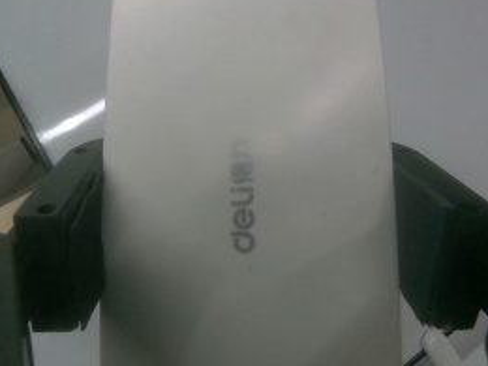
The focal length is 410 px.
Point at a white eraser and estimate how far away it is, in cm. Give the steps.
Pixel: (250, 211)
Opposite edges: (106, 146), (389, 146)
Apparent size = 389 - 106 = 283 px
Actual size ≈ 6.1 cm
Distance from the camera = focal length · actual size / apparent size = 410 · 6.1 / 283 = 8.8 cm
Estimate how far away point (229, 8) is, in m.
0.093
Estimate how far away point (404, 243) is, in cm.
8.2
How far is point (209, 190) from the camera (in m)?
0.086
